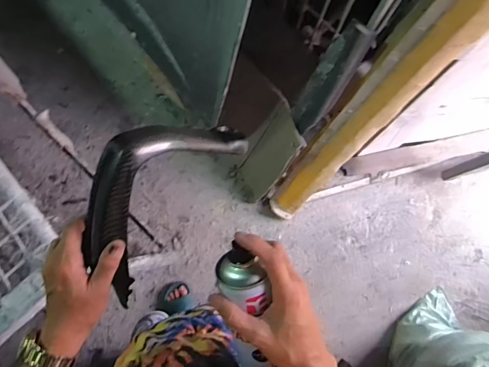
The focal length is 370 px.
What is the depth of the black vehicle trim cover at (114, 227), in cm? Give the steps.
Edge pixels: (242, 133), (117, 297)
Real span ≈ 23.3 cm
Span in pixels = √((242 − 117)² + (297 − 133)²) = 206 px
Distance = focal length × real span ÷ span in pixels = 370 × 23.3 ÷ 206 = 41.8 cm
